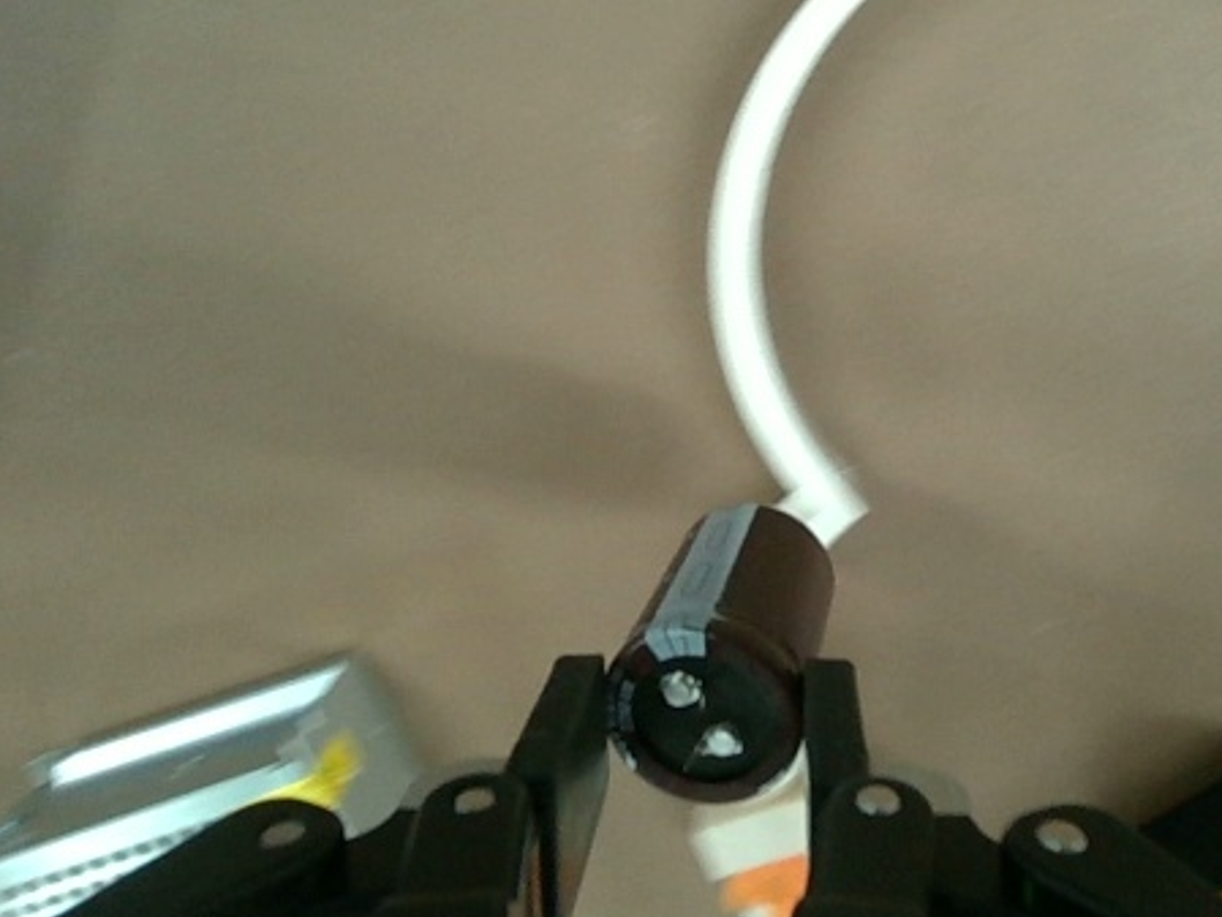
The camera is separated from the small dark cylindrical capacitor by fourteen centimetres.
